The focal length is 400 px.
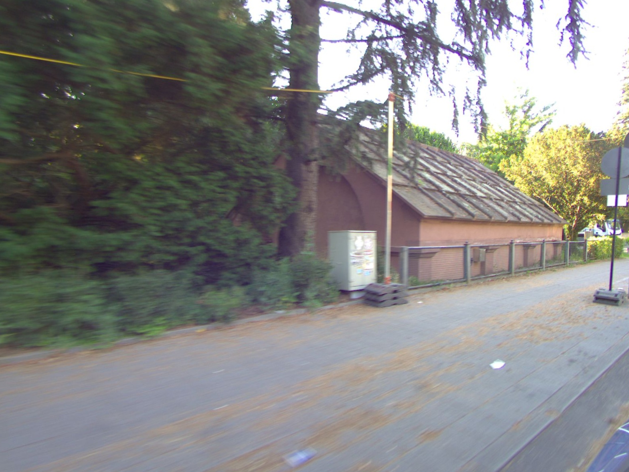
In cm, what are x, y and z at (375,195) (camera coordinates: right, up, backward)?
(165, 105, -1090)

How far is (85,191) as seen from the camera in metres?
5.72

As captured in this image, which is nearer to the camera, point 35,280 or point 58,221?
point 35,280

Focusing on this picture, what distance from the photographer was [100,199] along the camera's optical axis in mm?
4904

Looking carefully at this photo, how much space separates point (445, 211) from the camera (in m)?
10.3

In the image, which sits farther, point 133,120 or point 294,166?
point 294,166

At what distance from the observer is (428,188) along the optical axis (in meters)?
11.6

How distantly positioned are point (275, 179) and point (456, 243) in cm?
673

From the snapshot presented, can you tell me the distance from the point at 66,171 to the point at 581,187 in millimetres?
21720

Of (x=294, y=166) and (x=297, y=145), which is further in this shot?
(x=294, y=166)

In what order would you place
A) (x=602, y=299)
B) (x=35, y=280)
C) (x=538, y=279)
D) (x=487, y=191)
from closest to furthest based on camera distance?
(x=35, y=280), (x=602, y=299), (x=538, y=279), (x=487, y=191)

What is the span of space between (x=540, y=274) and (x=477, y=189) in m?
4.11

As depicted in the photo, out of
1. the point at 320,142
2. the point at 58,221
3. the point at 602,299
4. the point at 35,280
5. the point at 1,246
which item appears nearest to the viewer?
the point at 1,246

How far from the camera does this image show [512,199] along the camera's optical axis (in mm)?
16064

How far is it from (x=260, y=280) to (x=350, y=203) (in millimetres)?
5986

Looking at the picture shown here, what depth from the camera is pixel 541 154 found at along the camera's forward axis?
2108cm

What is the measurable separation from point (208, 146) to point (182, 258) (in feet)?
5.60

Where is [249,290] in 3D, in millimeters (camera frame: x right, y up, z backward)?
(-1022, -823, -6294)

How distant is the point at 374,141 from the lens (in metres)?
6.84

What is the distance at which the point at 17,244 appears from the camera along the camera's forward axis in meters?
4.56

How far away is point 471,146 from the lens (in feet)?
147

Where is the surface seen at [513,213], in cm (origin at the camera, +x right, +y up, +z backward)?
(698, 75, -1399)

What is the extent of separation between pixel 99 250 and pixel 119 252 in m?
0.25
